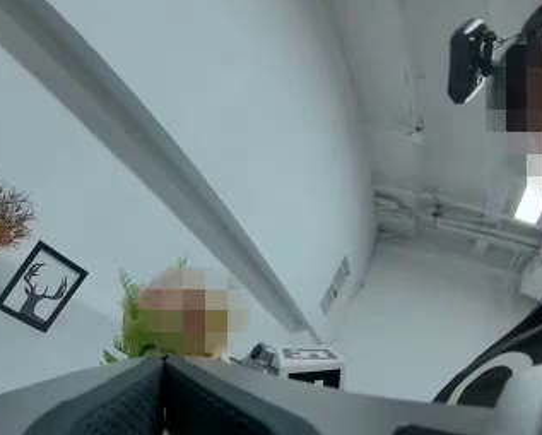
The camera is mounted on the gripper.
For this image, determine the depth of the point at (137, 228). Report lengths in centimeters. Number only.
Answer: 96.4
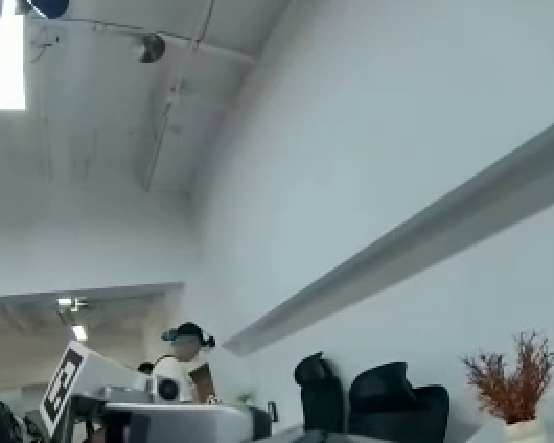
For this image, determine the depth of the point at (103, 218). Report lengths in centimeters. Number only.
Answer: 280.8
